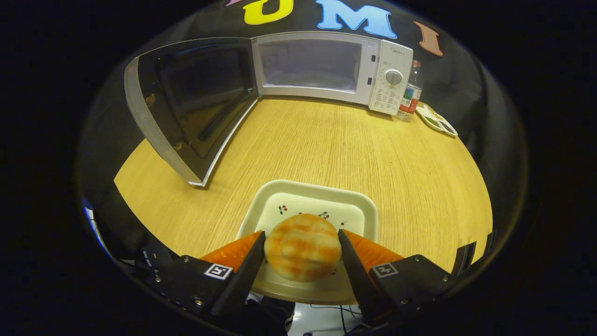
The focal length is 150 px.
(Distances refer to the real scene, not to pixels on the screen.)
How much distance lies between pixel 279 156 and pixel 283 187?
7.2 cm

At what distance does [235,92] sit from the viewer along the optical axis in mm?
249

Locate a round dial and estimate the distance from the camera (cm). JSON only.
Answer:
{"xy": [394, 77], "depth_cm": 21.3}

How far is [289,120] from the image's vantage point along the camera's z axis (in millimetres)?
313

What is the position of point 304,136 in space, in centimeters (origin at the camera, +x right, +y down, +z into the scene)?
(0.4, -7.8, 27.2)

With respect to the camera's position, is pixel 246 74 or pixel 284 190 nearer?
pixel 284 190

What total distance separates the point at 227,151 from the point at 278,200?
6.28 inches

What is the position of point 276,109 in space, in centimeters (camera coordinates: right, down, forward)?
(-6.7, -18.8, 35.4)

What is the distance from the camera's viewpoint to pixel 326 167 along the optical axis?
0.739ft

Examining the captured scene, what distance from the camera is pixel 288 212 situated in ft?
0.588

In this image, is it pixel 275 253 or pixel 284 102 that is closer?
pixel 275 253

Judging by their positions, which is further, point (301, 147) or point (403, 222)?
point (301, 147)

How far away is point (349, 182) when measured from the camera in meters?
0.207

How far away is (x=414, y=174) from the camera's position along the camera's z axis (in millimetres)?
212

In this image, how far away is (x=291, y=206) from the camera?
0.603 feet

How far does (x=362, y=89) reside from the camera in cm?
28.9

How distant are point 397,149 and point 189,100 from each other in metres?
0.358

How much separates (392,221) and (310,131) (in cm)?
22.6
